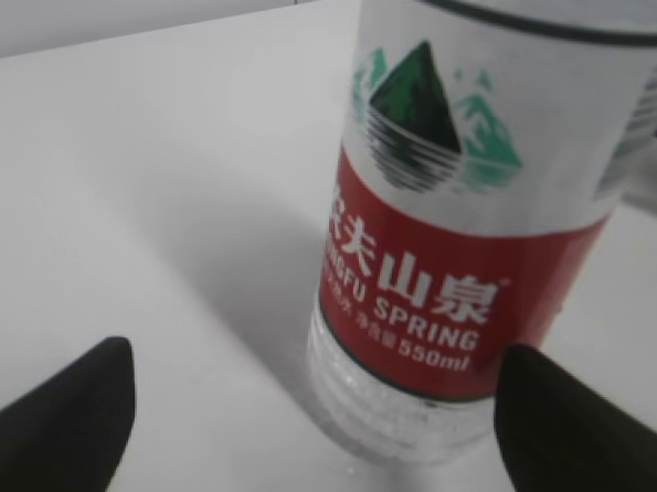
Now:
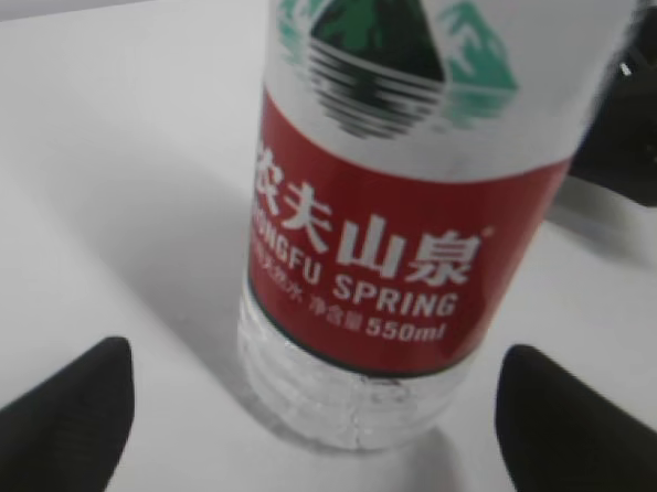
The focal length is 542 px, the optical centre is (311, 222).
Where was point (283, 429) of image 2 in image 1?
[339, 429]
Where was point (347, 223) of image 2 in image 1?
[386, 255]
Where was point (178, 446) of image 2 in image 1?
[250, 439]
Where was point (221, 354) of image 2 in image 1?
[285, 363]
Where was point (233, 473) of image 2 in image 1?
[297, 464]
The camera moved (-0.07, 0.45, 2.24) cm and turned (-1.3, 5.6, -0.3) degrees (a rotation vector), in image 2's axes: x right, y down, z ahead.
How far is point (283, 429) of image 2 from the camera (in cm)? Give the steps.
Match in image 1: (339, 429)
Lens distortion: small
With the camera's turn undone = (339, 429) rotated by (1.3, -5.6, 0.3) degrees = (285, 415)
Shift in y = 415 - 429 = -14 px
Pixels from centre = 415 - 222 = 193 px
Depth = (focal length × move down - pixels from centre × move ahead) / shift = (542 × 0.45 - 193 × 2.24) / (-14) = (243.9 - 432.32) / (-14) = -188.42 / (-14) = 13.5 cm
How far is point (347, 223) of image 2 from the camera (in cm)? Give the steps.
Match in image 1: (386, 255)
Lens distortion: small
With the camera's turn undone = (386, 255) rotated by (1.3, -5.6, 0.3) degrees = (332, 243)
Shift in y = 243 - 223 = 20 px
Pixels from centre = 243 - 222 = 21 px
Depth = (focal length × move down - pixels from centre × move ahead) / shift = (542 × 0.45 - 21 × 2.24) / 20 = (243.9 - 47.04) / 20 = 196.86 / 20 = 9.8 cm
